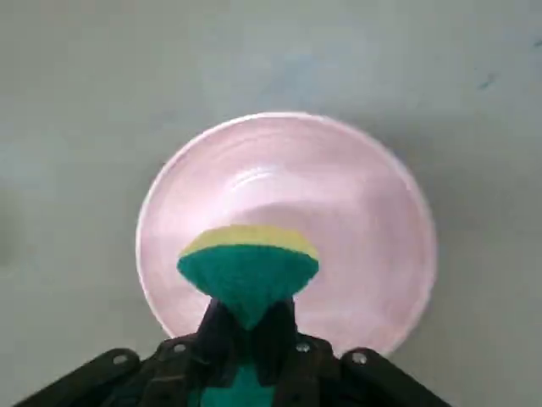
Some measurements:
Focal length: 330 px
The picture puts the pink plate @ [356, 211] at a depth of 22.1 centimeters.
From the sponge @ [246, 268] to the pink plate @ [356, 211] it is 11.5 centimeters.
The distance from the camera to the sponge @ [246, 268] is 13.0 centimeters.
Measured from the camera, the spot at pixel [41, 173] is 23.9 centimeters away.
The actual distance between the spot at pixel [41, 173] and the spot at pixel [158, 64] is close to 12.0 centimeters.
